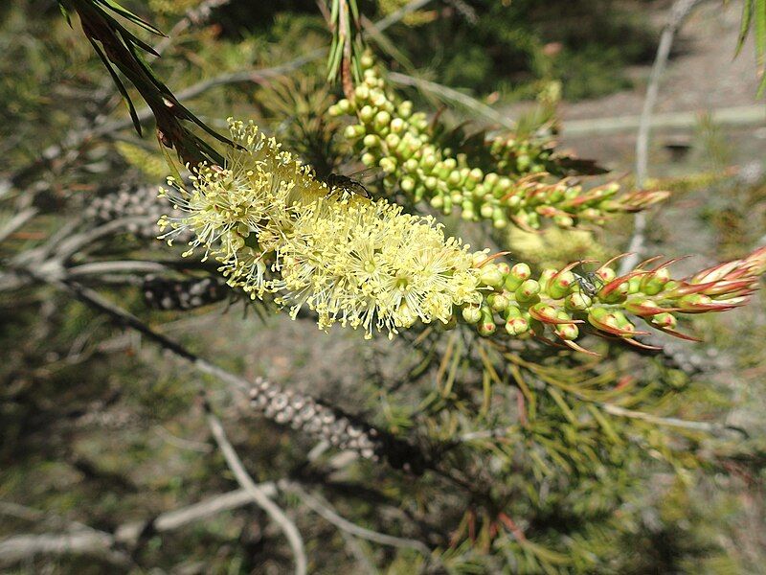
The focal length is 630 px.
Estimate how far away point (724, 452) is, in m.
0.215
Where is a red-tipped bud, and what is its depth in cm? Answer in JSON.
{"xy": [643, 307], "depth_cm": 10.6}
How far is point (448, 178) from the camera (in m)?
0.144
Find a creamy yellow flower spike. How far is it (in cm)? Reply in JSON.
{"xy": [321, 243], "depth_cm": 12.3}
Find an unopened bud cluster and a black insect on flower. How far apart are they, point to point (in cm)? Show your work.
Unopened bud cluster: pixel (464, 181), depth: about 14.6 cm
Black insect on flower: pixel (352, 181), depth: about 13.2 cm
Difference across the image: about 2.5 cm
Depth difference = 14.6 - 13.2 = 1.4 cm
Straight-line distance = sqrt(difference across the image^2 + depth difference^2) = sqrt(2.5^2 + 1.4^2) = 2.9 cm
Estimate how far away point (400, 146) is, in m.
0.142
